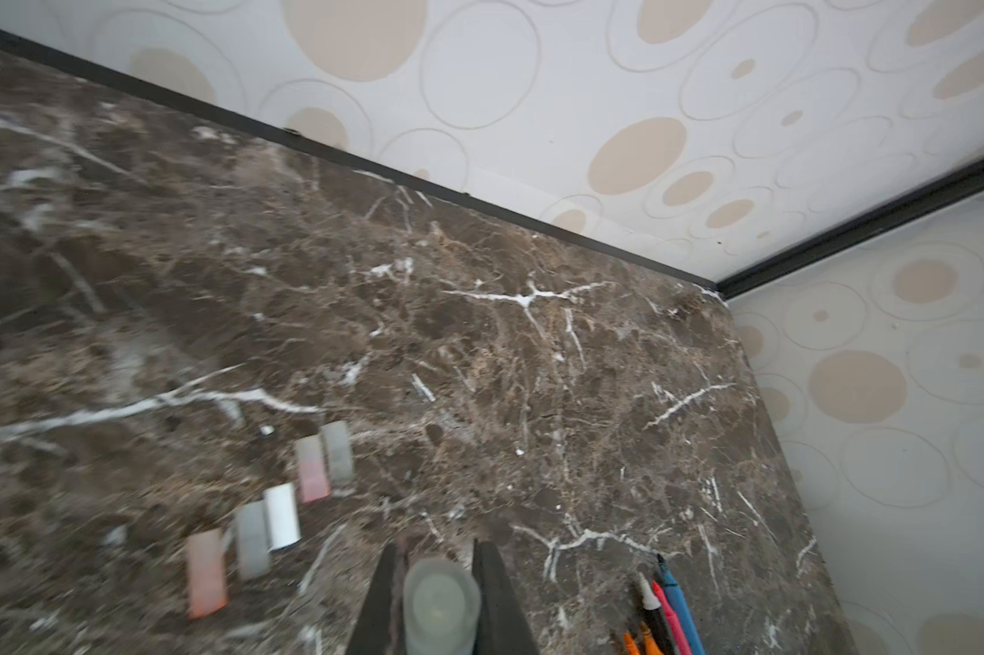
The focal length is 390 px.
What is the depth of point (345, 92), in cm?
33.4
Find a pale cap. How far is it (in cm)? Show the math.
Position in the image: (442, 609)
Edge pixels: (404, 623), (477, 623)
Size in pixels = 477 − 404 = 73 px
Actual size ≈ 1.3 cm
Depth = focal length × actual size / size in pixels = 390 × 1.3 / 73 = 6.9 cm
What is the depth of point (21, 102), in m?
0.23
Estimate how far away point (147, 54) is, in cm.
28.6
